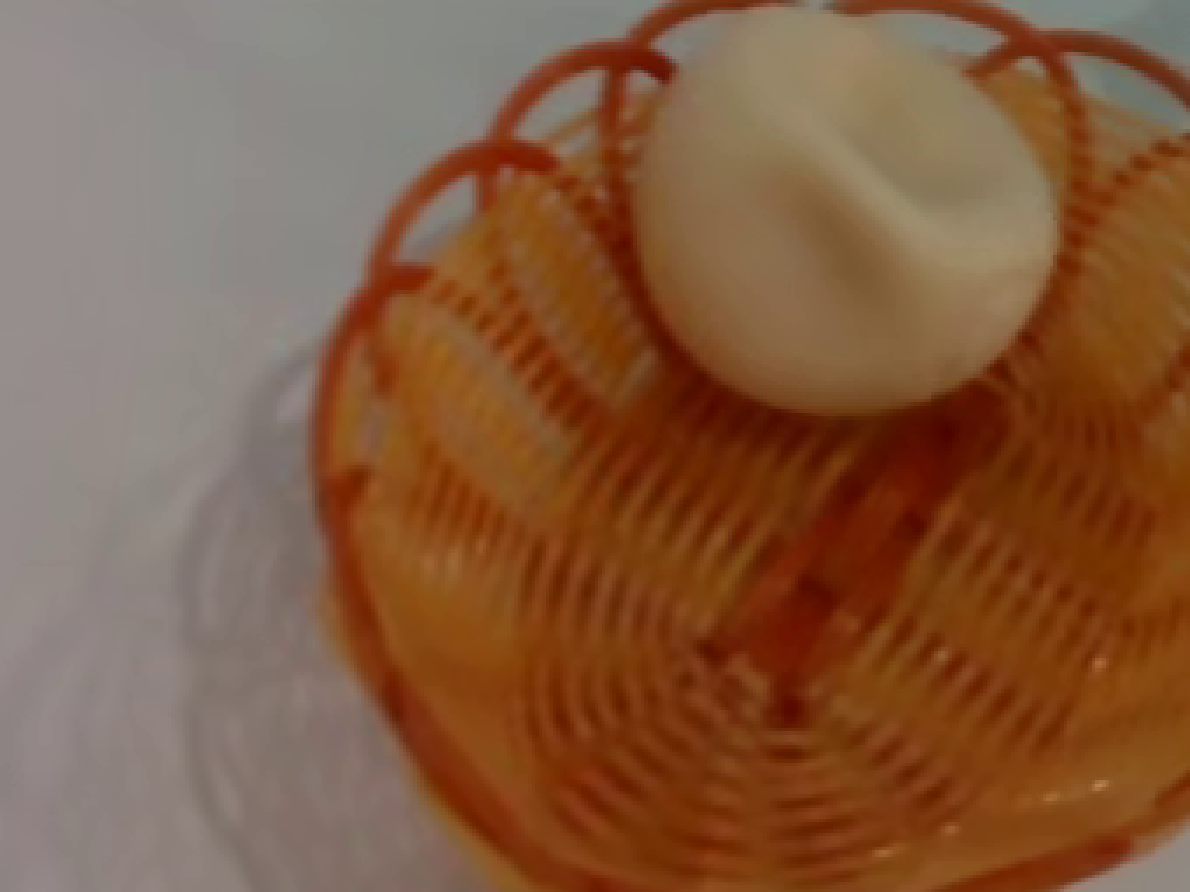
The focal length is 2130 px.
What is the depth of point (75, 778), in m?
0.261
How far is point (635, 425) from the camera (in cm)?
29.9
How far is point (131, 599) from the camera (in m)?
0.278
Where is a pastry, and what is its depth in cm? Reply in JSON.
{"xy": [845, 204], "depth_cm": 27.8}
